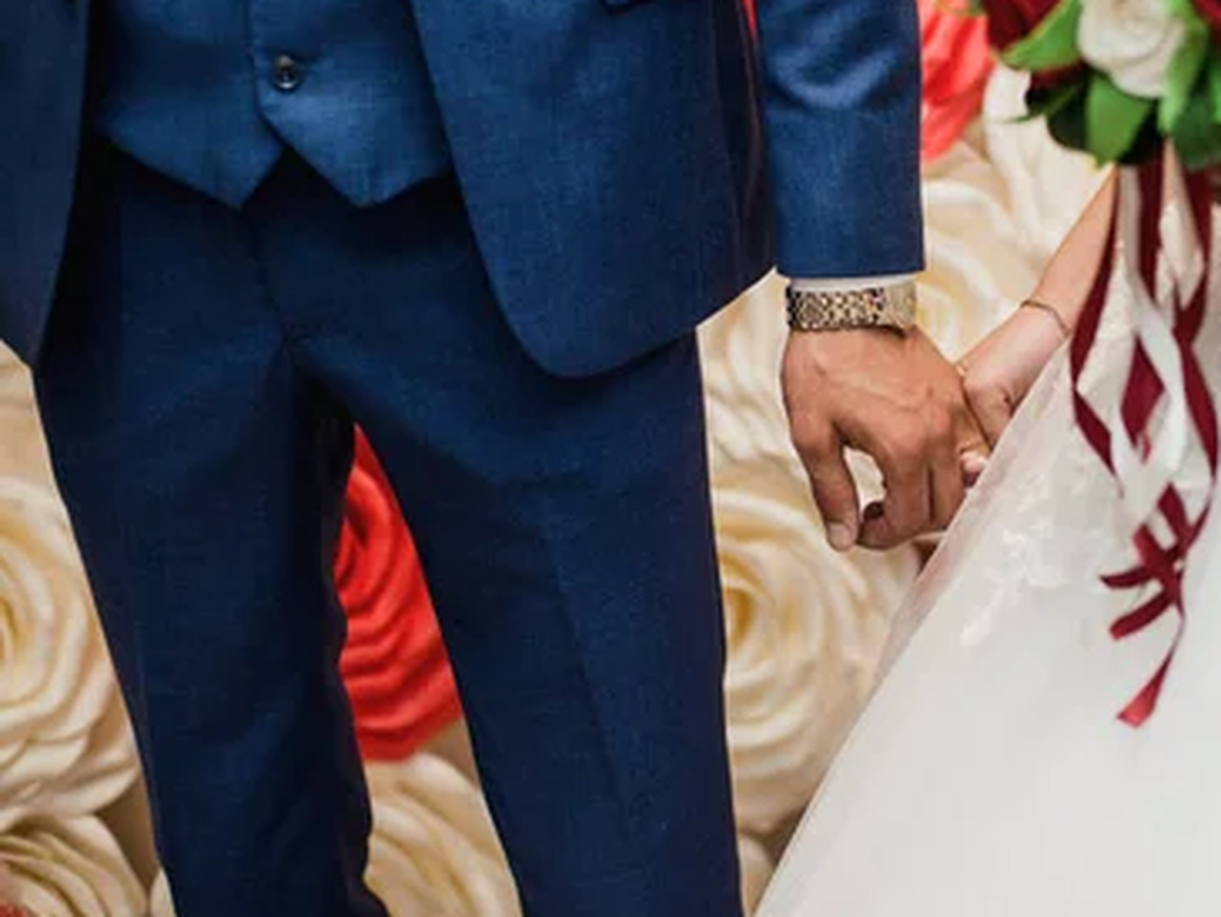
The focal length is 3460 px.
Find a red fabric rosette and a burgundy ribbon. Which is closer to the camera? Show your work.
Red fabric rosette: at (389, 624), depth ≈ 233.5 cm
Burgundy ribbon: at (1145, 413), depth ≈ 149.5 cm
Depths: 149.5 < 233.5
Closer to the camera: burgundy ribbon
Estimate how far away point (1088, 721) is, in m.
1.487
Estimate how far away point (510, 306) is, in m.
1.646
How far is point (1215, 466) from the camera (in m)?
1.493
